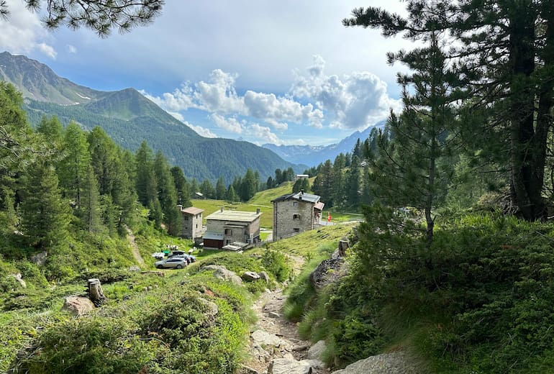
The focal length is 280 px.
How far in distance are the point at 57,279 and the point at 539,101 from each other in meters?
32.1

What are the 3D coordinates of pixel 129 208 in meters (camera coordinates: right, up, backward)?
(-23.60, -3.52, -45.25)

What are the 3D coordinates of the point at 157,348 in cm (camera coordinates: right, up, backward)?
(-260, -351, -613)

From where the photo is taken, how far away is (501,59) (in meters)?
8.90

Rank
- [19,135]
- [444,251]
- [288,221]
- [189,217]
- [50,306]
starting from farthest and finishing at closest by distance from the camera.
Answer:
[189,217], [288,221], [50,306], [19,135], [444,251]

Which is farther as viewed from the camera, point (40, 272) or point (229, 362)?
point (40, 272)

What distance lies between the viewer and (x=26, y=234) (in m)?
23.8

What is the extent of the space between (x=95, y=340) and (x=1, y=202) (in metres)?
32.2

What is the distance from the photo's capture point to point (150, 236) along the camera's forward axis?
165 feet

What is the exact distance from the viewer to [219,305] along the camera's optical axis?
8.94m

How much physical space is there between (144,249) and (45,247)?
65.4 feet

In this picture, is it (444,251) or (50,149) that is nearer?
(444,251)

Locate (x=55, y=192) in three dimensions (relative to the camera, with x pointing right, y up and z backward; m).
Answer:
(-19.76, -0.48, -25.19)

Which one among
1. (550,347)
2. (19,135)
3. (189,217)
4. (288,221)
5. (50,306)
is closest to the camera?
(550,347)

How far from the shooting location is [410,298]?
19.4 feet

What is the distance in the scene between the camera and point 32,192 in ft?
78.7

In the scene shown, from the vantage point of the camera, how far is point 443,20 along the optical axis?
8.23 metres

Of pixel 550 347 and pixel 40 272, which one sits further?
pixel 40 272

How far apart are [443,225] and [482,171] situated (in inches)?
106

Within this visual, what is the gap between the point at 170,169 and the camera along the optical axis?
75875 mm

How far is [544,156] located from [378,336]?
7.10 meters

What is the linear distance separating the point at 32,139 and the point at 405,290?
1075 centimetres

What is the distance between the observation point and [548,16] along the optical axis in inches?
274
